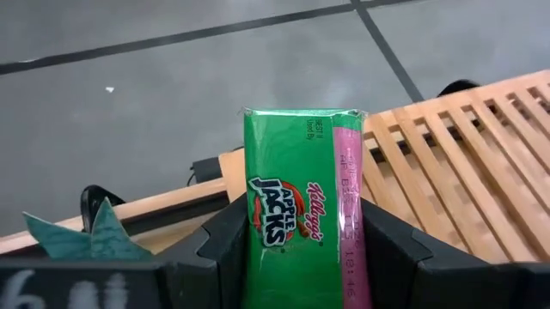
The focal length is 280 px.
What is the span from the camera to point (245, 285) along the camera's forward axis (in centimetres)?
7.6

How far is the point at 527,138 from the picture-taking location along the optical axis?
0.25 metres

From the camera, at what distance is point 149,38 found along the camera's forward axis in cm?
162.7

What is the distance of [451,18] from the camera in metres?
1.87

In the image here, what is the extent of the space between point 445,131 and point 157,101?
144.2 cm

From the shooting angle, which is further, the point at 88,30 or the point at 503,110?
the point at 88,30

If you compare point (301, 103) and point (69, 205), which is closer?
point (69, 205)

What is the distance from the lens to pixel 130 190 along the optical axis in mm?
1237

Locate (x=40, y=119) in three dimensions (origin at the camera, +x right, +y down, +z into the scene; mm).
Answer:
(-1167, -184, 1360)

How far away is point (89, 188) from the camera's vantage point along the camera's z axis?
34.5cm

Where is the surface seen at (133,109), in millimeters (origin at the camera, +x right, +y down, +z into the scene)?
(-730, -243, 1412)

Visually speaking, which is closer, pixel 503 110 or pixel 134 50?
pixel 503 110

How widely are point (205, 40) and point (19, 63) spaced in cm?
100.7

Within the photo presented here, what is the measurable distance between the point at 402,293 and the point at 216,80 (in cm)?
156.9

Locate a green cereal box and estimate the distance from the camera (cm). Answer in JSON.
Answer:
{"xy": [296, 172], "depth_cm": 7.7}

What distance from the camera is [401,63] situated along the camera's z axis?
1.66 metres

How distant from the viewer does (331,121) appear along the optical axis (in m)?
0.08

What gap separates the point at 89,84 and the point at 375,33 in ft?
5.57
